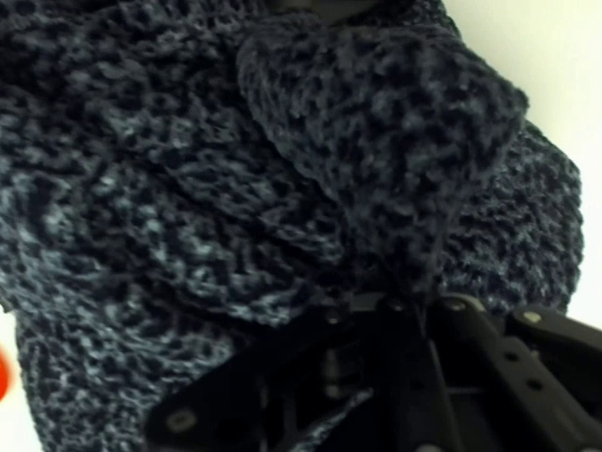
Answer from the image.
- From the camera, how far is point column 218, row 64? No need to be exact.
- In camera coordinates, point column 218, row 64 has a depth of 25 centimetres.
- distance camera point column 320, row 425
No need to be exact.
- The distance between the lens and point column 320, row 425 is 11 centimetres.
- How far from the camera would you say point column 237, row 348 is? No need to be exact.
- From where the picture was taken, point column 237, row 348 is about 23 centimetres away.
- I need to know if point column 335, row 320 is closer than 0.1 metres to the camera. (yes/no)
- no
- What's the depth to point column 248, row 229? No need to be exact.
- Point column 248, row 229 has a depth from the camera of 23 centimetres.
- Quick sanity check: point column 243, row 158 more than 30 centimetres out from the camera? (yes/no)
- no
